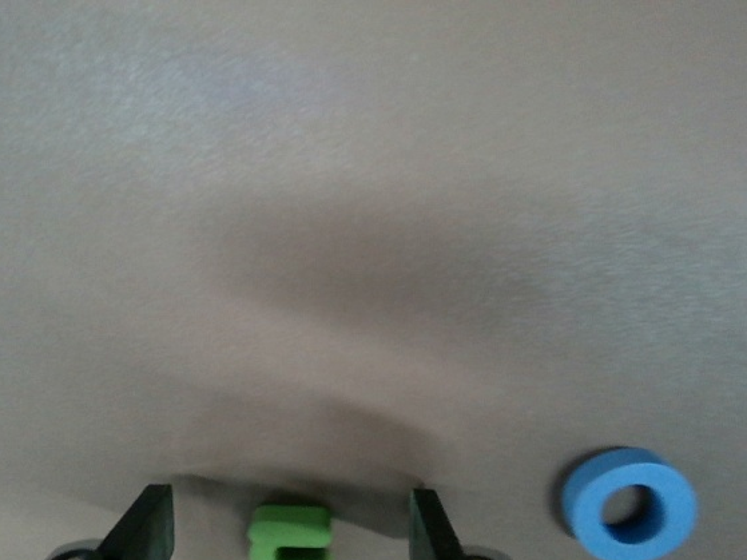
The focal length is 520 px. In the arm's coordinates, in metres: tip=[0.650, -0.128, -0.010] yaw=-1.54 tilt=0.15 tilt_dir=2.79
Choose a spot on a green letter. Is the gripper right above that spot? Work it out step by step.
Green letter: at (290, 545)
Spot straight below the gripper: (291, 522)
Offset right in the image ≈ 0.002 m
Offset up in the image ≈ 0.001 m
Image right, in the arm's axes = (cos(yaw), sin(yaw)) = (cos(-1.54), sin(-1.54)) = (0.031, -1.000)
Image up, in the arm's axes = (-sin(yaw), cos(yaw)) = (1.000, 0.031)
Move = offset right × image right + offset up × image up = 0.002 × (0.031, -1.000) + 0.001 × (1.000, 0.031) = (0.001, -0.002) m
New position = tip + move = (0.650, -0.128) + (0.001, -0.002) = (0.651, -0.130) m
Distance to move = √(0.001² + (-0.002)²) = 0.002 m
Lined up (within 0.02 m)? 0.002 < 0.02, so yes
